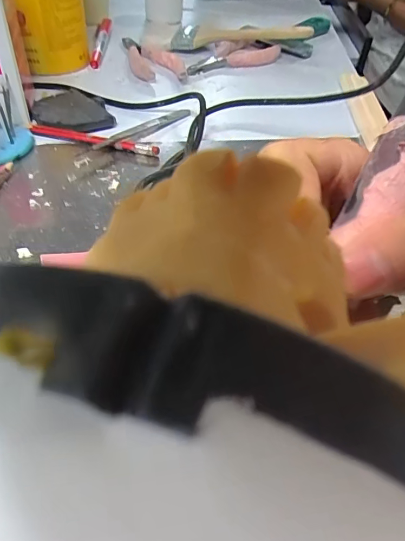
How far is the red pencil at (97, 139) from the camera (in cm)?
34.6
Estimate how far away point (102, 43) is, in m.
0.50
